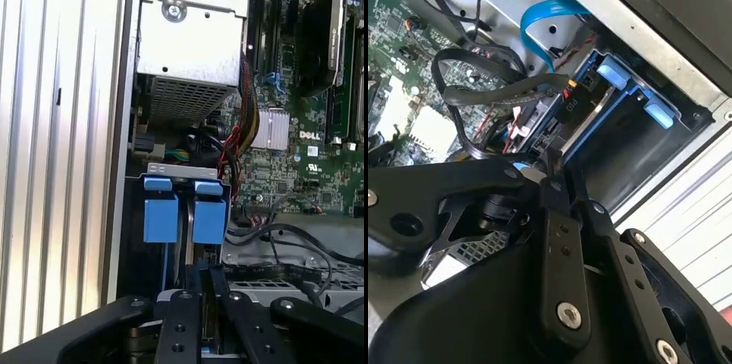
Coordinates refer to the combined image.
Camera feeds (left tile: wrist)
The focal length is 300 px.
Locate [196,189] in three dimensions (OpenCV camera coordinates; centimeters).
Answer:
(0.9, 0.5, 18.3)

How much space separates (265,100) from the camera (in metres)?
0.339

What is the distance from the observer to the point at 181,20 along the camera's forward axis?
17.8cm

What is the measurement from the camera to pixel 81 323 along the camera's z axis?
0.091 m

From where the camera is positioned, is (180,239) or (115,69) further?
(115,69)

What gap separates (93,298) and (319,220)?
278mm

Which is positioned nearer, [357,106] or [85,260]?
[85,260]

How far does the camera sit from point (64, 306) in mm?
317

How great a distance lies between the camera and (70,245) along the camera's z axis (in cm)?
32.1

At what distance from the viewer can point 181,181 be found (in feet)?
0.630

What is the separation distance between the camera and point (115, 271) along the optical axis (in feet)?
0.543

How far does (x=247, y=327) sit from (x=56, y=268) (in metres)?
0.282

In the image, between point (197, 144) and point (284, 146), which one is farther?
point (284, 146)

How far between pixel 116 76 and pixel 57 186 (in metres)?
0.139

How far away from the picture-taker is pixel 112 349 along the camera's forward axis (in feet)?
0.312

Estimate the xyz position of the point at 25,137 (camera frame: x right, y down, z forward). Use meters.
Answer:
(-0.166, -0.047, 0.316)

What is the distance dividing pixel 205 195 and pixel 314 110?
0.230 metres
